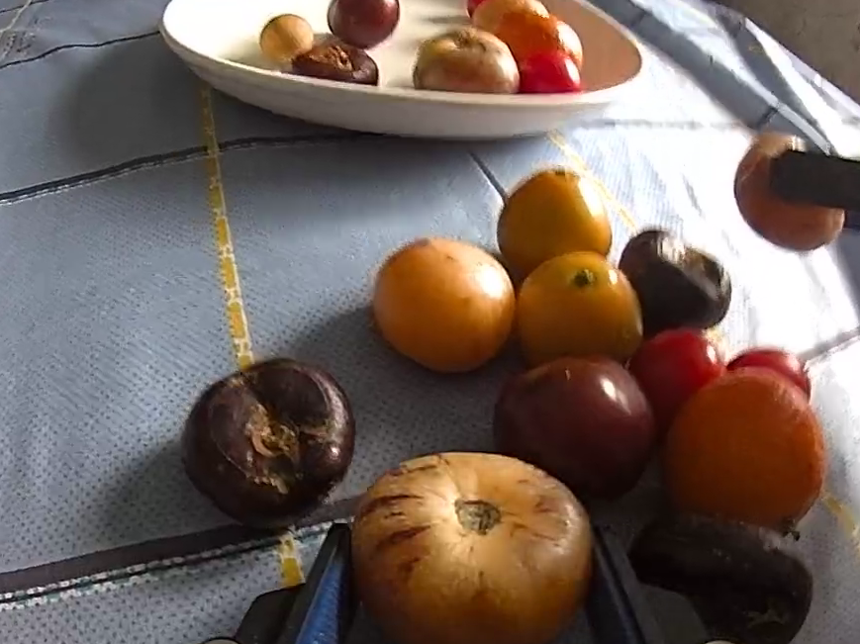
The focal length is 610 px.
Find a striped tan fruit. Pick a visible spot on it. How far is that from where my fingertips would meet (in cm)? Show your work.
Where the fingertips would meet: at (468, 549), depth: about 13.1 cm
Striped tan fruit: at (474, 556), depth: about 10.3 cm
Forward = object depth - fingertip depth = 10.3 - 13.1 = -2.8 cm
Right of the fingertips: about 0.1 cm
Down from the fingertips: about -0.6 cm
Straight-line distance = sqrt(forward^2 + right^2 + down^2) = sqrt((-2.8)^2 + 0.1^2 + (-0.6)^2) = 2.9 cm
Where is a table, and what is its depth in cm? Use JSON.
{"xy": [34, 294], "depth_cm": 16.2}
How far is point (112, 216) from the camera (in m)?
0.19
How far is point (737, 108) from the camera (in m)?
0.36
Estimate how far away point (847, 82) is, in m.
1.21
